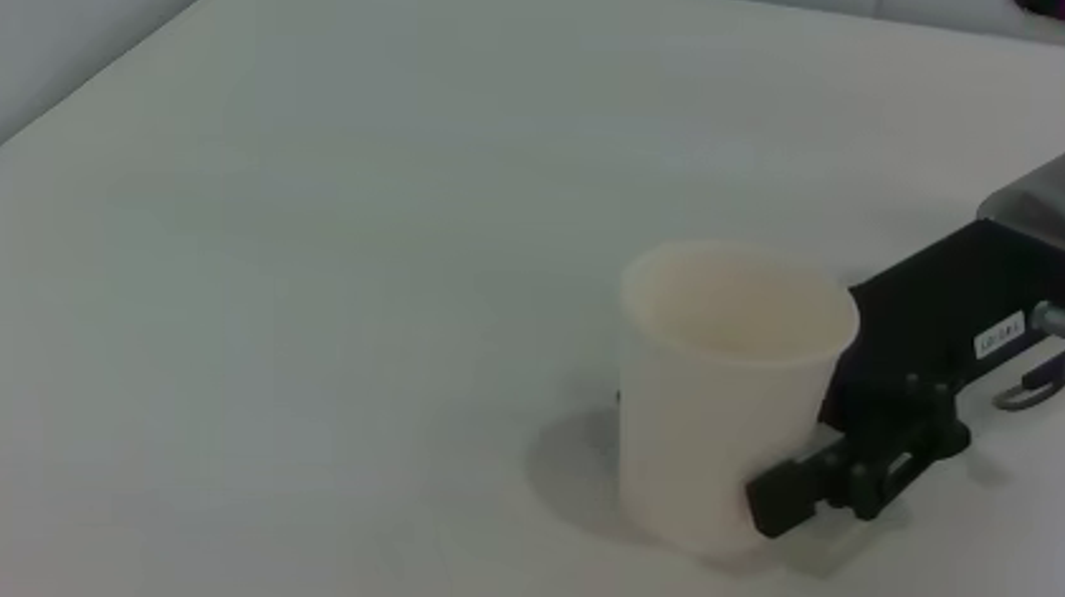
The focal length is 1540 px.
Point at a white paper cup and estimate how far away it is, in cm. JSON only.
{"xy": [737, 332], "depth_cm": 50.1}
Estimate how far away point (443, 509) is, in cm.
50.7
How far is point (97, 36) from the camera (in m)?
0.808
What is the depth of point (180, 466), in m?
0.521
